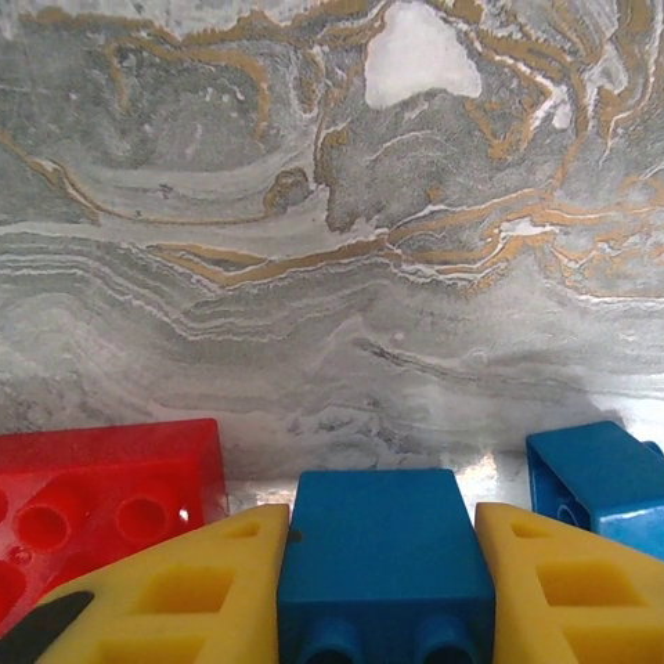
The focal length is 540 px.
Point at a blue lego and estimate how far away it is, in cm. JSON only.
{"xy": [385, 581], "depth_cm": 7.7}
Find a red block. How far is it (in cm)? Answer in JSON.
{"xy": [28, 511], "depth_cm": 8.7}
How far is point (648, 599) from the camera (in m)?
0.06
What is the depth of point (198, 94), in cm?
9.7
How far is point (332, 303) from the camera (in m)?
0.11
